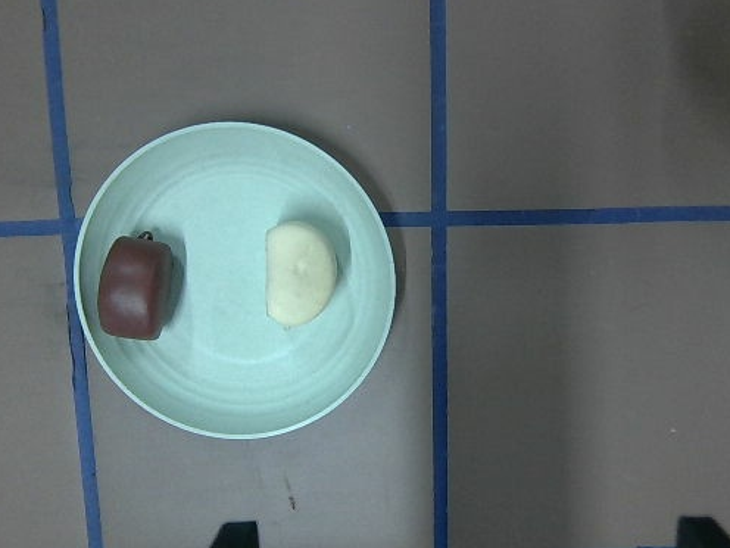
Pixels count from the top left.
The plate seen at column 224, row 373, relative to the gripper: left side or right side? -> left
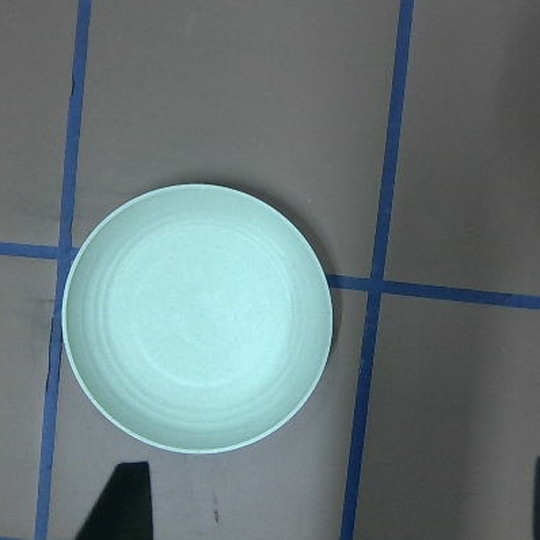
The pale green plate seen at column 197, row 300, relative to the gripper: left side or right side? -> left
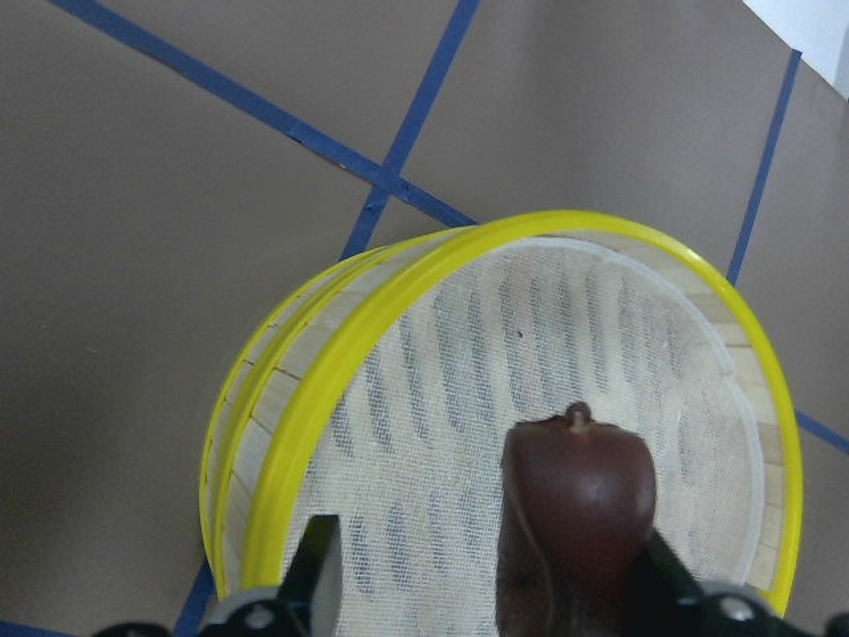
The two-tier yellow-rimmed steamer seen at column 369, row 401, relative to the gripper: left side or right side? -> left
